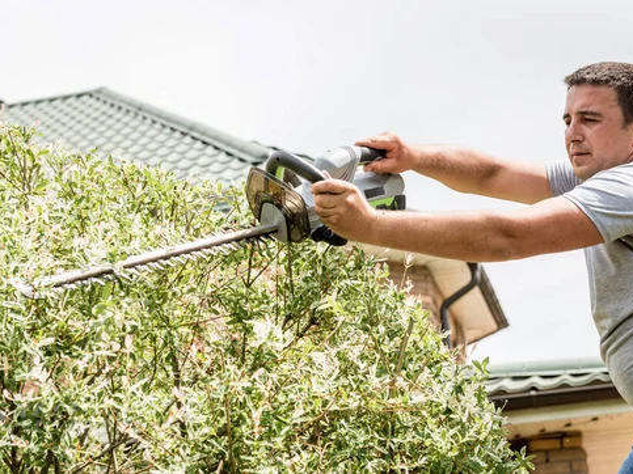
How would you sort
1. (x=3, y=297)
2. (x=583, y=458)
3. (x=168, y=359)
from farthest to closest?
1. (x=583, y=458)
2. (x=168, y=359)
3. (x=3, y=297)

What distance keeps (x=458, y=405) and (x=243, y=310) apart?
782 mm

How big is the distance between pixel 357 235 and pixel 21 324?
948 millimetres

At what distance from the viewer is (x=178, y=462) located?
116 inches

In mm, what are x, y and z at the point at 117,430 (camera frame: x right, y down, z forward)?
(-640, 621, 3368)

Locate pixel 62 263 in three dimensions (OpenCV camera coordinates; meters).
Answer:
(-0.76, 0.08, 3.14)

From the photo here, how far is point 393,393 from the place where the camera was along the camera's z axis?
139 inches

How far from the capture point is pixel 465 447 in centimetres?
346

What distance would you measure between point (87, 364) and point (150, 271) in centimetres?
44

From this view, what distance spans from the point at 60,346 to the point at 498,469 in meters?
1.50

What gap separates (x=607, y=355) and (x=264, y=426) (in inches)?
43.4

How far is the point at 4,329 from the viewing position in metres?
2.81

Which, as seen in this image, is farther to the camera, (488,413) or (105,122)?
(105,122)

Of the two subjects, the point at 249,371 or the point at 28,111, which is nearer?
the point at 249,371

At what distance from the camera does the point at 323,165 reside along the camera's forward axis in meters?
3.30

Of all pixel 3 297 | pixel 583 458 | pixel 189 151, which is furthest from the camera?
pixel 189 151

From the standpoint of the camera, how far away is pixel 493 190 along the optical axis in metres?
4.11

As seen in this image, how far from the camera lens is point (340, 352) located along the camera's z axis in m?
3.56

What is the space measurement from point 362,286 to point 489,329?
10.0 meters

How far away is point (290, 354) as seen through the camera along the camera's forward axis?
10.9ft

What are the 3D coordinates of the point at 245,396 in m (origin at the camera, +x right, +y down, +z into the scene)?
(-0.20, 0.45, 2.97)

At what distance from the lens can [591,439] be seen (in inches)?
311
